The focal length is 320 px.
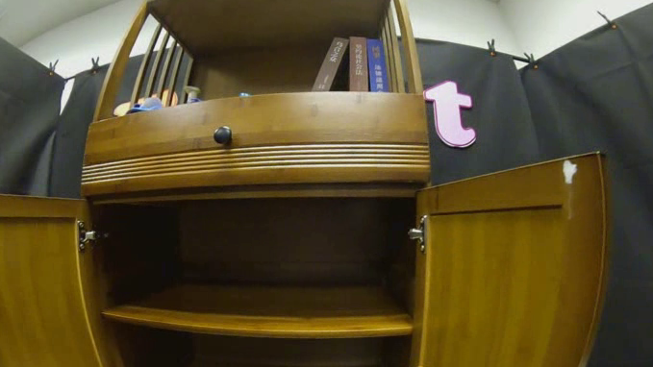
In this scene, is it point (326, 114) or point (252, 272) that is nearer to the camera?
point (326, 114)

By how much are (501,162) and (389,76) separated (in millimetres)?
610

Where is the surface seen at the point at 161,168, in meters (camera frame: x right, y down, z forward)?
(-0.245, -0.034, 0.410)

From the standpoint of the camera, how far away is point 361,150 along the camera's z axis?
0.42m

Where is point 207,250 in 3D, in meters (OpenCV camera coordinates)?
(-0.330, 0.199, 0.778)

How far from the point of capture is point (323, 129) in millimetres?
426

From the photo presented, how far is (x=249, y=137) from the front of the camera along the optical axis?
1.384 feet

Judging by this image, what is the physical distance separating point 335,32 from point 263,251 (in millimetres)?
740

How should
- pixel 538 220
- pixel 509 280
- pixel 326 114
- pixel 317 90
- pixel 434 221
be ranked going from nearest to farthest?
pixel 538 220, pixel 509 280, pixel 434 221, pixel 326 114, pixel 317 90

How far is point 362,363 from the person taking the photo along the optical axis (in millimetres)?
726

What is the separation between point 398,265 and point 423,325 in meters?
0.21

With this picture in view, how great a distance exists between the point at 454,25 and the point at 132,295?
77.60 inches

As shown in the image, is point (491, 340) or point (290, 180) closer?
point (491, 340)

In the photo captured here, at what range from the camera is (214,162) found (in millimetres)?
412

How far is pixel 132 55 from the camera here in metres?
1.07

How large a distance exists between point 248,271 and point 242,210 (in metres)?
0.19

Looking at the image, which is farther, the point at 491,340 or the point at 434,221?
the point at 434,221

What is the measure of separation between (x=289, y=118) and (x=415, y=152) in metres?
0.18

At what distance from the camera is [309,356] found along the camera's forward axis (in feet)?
2.42

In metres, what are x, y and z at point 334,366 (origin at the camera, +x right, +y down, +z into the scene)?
(0.020, 0.580, 0.719)

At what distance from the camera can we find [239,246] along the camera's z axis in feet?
2.57

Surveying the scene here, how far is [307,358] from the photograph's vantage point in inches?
29.05

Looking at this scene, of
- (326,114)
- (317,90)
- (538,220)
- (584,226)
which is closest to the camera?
(584,226)
